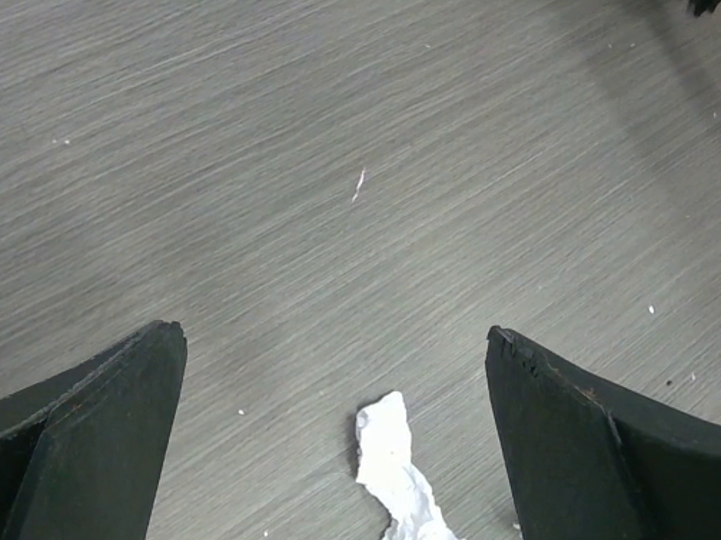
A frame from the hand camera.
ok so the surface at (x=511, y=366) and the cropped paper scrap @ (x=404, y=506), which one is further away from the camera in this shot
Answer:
Farther: the cropped paper scrap @ (x=404, y=506)
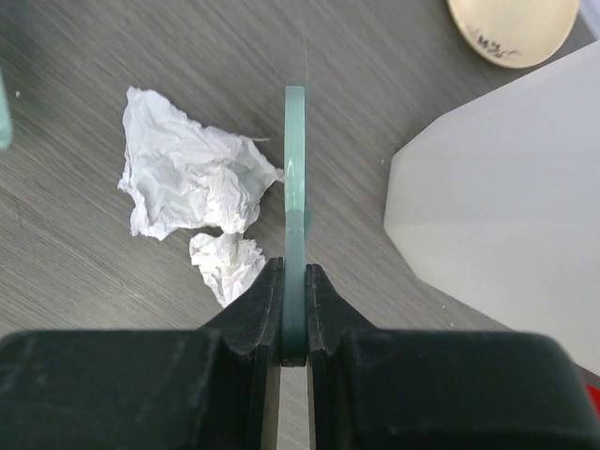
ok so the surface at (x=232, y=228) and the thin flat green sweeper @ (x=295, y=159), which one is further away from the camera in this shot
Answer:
Farther: the surface at (x=232, y=228)
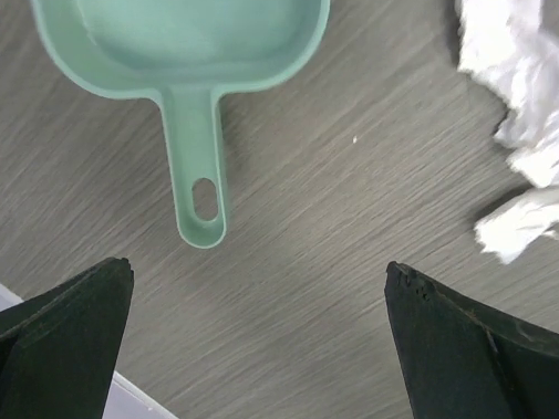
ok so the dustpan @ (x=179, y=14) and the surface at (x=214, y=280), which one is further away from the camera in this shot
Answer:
Farther: the surface at (x=214, y=280)
